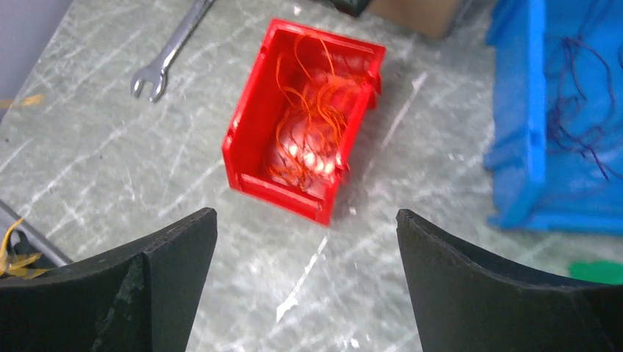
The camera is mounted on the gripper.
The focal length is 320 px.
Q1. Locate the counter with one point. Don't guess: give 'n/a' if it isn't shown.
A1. (95,161)

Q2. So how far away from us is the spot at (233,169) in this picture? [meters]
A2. I'd estimate 0.329 meters.

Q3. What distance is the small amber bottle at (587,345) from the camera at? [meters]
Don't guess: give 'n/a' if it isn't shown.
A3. n/a

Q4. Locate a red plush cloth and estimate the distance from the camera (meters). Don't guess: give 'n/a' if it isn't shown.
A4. n/a

